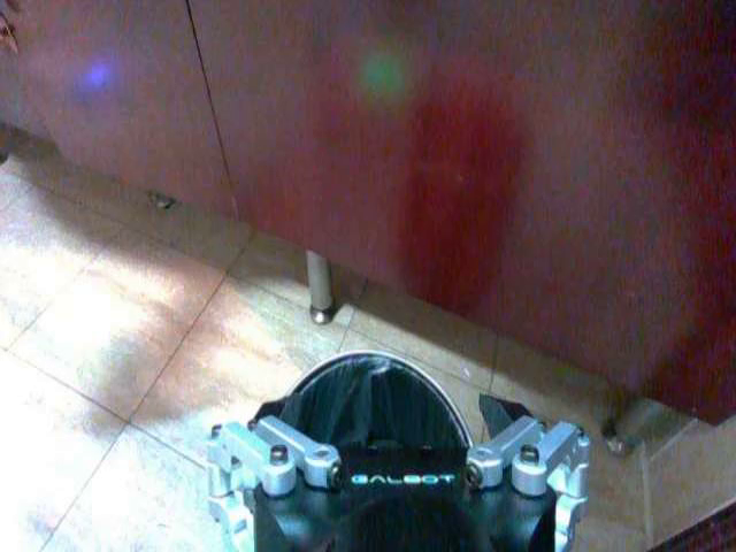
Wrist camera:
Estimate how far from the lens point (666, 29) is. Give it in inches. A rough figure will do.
12in
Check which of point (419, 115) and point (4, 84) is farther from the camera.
point (4, 84)
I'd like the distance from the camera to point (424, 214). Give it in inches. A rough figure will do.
20in
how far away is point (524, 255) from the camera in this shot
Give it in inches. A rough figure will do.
19in
